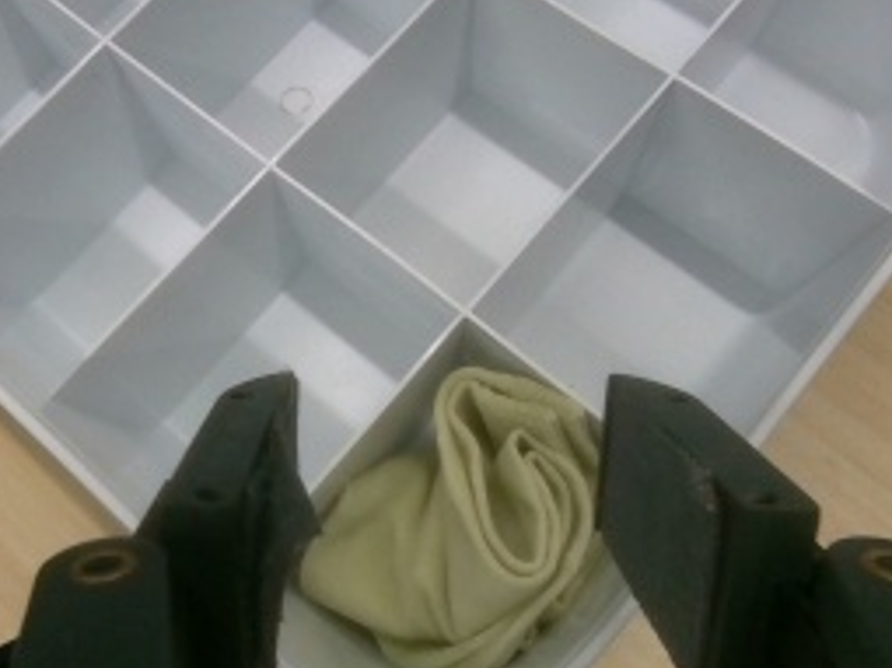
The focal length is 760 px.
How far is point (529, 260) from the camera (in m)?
0.189
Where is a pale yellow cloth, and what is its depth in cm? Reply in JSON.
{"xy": [456, 547], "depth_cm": 16.4}
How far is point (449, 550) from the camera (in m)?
0.167
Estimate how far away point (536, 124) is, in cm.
23.7
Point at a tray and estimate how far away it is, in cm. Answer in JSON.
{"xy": [194, 176], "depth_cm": 25.0}
